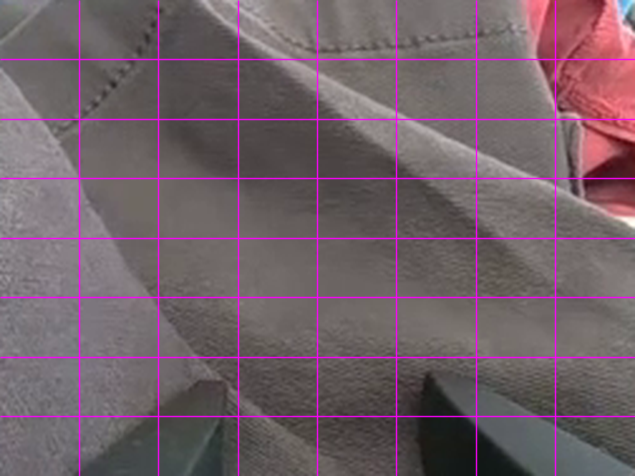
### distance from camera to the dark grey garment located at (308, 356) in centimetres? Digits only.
10.9

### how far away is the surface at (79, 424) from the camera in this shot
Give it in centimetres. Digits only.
9.3

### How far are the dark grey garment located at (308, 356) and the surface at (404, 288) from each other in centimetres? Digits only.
1.7

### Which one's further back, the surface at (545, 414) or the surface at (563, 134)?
surface at (563, 134)

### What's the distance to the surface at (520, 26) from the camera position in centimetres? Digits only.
15.5

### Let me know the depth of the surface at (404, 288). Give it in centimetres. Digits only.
11.6

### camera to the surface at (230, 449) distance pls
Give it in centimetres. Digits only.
10.2

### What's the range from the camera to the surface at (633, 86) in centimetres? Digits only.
18.9

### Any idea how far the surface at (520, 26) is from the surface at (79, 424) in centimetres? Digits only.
10.8

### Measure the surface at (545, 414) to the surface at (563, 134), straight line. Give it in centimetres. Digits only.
6.3

